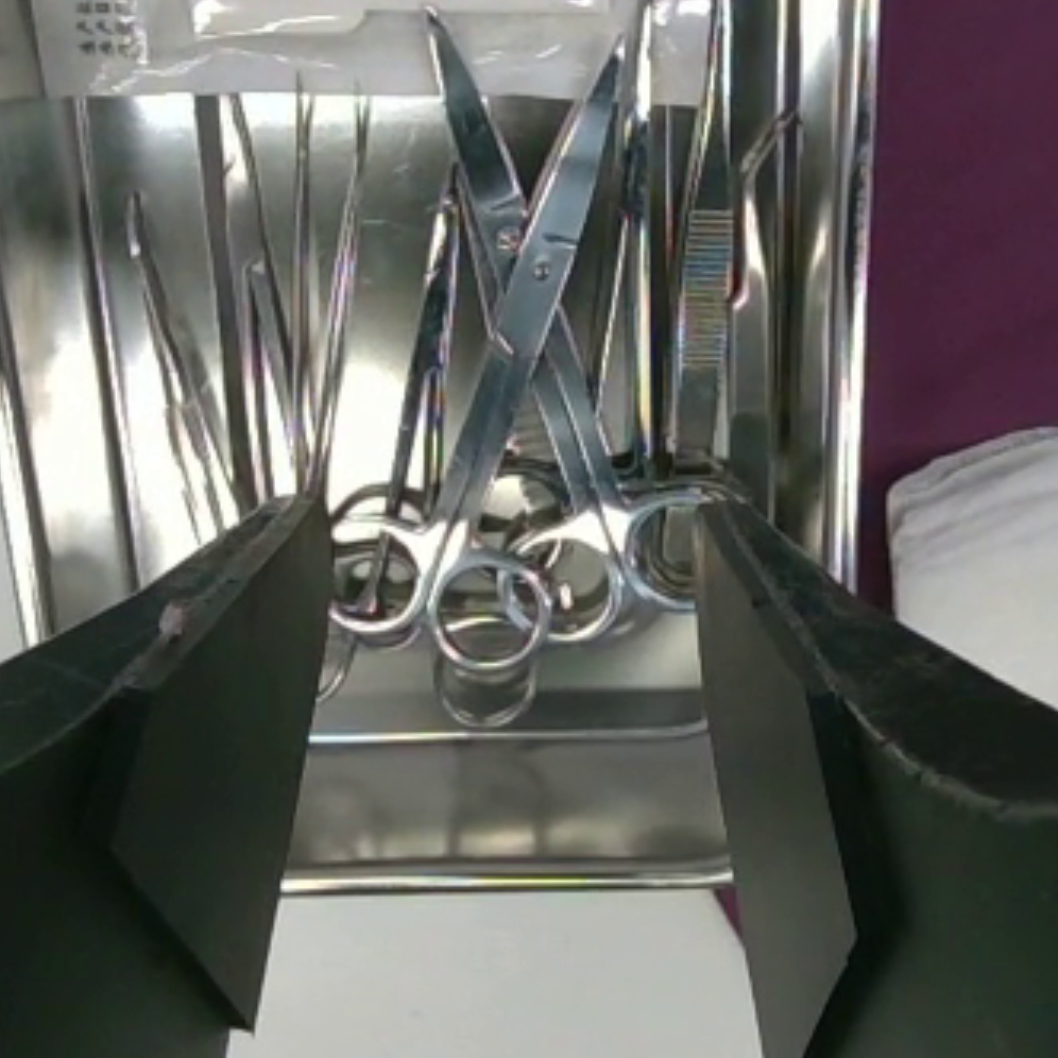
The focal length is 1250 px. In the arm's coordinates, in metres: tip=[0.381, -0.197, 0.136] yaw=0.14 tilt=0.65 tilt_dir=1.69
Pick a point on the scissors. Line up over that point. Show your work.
Scissors: pixel (543, 288)
Spot straight below the gripper: (521, 340)
Error right in the picture ≈ 0.005 m
Error up in the picture ≈ 0.010 m
Picture right, in the arm's axes = (cos(yaw), sin(yaw)) = (cos(0.14), sin(0.14)) = (0.990, 0.140)
Picture up, in the arm's axes = (-sin(yaw), cos(yaw)) = (-0.140, 0.990)
Move = error right × picture right + error up × picture up = 0.005 × (0.990, 0.140) + 0.010 × (-0.140, 0.990) = (0.004, 0.011) m
Goal = tip + move = (0.381, -0.197) + (0.004, 0.011) = (0.385, -0.186) m
Length of the move = √(0.004² + 0.011²) = 0.012 m
Lined up already (within 0.02 m)? 0.012 < 0.02, so yes
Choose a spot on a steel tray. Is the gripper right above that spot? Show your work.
Steel tray: pixel (485, 807)
Spot straight below the gripper: (521, 340)
Error right in the picture ≈ -0.010 m
Error up in the picture ≈ -0.105 m
Picture right, in the arm's axes = (cos(yaw), sin(yaw)) = (cos(0.14), sin(0.14)) = (0.990, 0.140)
Picture up, in the arm's axes = (-sin(yaw), cos(yaw)) = (-0.140, 0.990)
Move = error right × picture right + error up × picture up = -0.010 × (0.990, 0.140) + (-0.105) × (-0.140, 0.990) = (0.005, -0.105) m
Goal = tip + move = (0.381, -0.197) + (0.005, -0.105) = (0.386, -0.302) m
Length of the move = √(0.005² + (-0.105)²) = 0.105 m
Lined up (within 0.02 m)? 0.105 ≥ 0.02, so no
